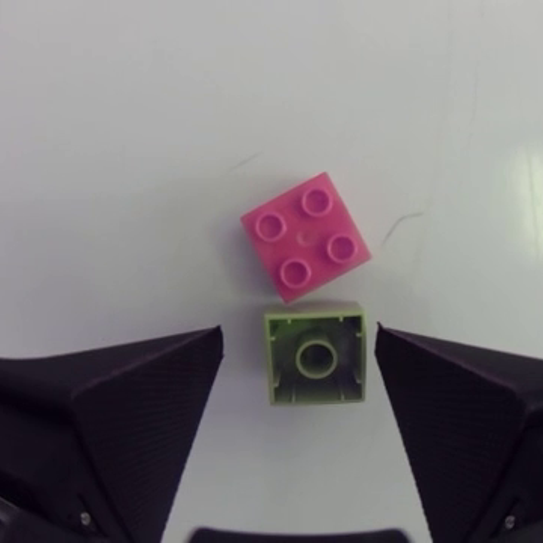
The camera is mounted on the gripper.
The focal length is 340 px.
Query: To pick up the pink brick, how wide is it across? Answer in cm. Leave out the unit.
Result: 3.1
